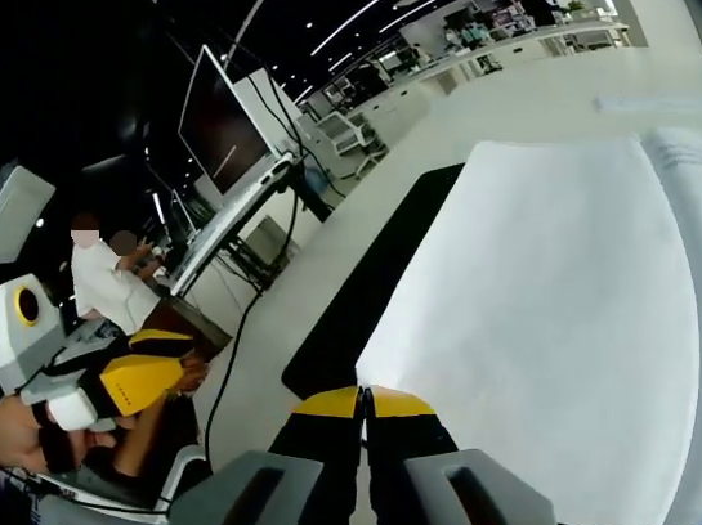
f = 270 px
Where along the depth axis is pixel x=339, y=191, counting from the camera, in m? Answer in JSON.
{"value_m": 3.264}
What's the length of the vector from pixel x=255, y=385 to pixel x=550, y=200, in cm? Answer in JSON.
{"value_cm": 32.3}
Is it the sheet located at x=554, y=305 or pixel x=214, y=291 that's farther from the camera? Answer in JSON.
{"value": "pixel x=214, y=291"}
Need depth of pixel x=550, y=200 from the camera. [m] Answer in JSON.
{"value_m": 0.168}
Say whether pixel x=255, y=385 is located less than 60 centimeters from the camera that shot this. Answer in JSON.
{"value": true}
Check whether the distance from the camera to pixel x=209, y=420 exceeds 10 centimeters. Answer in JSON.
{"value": true}
